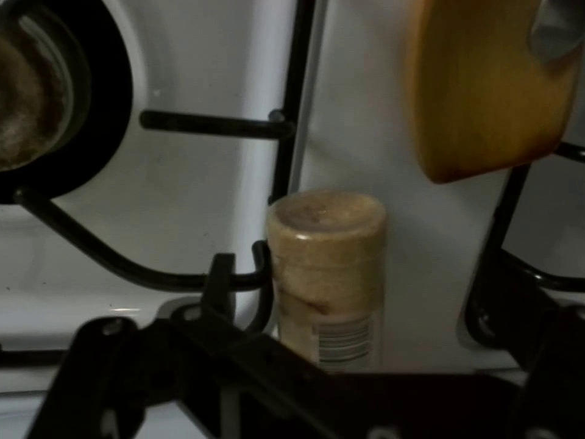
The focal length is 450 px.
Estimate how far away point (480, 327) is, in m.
0.238
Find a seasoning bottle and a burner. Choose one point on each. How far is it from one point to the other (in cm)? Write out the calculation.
Seasoning bottle: at (324, 223), depth ≈ 15.6 cm
Burner: at (5, 90), depth ≈ 15.6 cm
Offset in the image plane ≈ 12.0 cm
Depth offset = 15.6 - 15.6 = 0.0 cm
Distance = √(offset in the image plane² + depth offset²) = √(12.0² + 0.0²) = 12.0 cm
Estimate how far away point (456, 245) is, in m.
0.212
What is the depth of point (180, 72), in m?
0.178
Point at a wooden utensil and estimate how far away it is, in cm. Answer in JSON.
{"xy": [489, 98], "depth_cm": 17.1}
